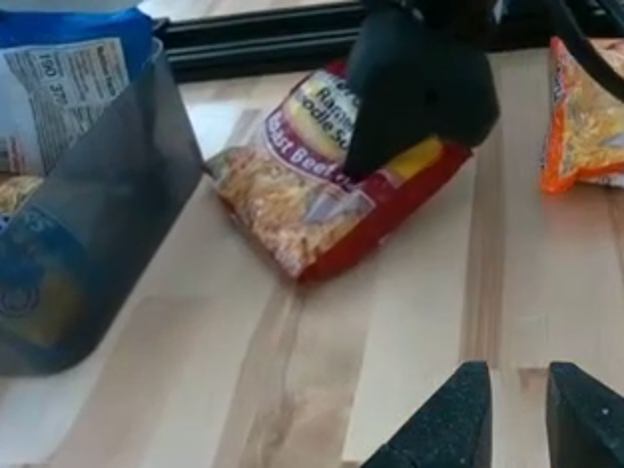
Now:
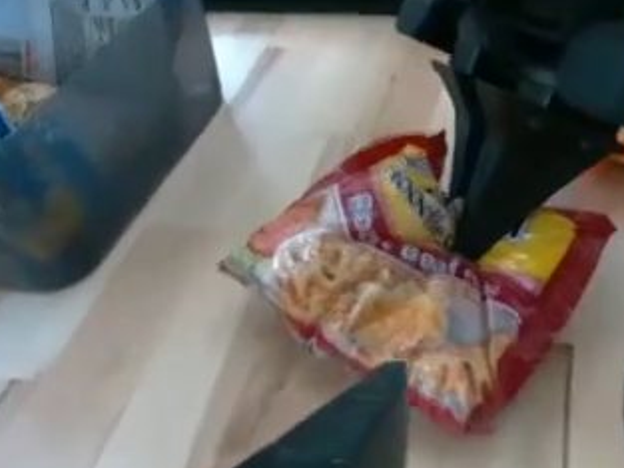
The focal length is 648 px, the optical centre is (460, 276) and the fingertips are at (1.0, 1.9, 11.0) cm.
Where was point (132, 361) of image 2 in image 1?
[136, 435]
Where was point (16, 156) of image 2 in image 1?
[10, 248]
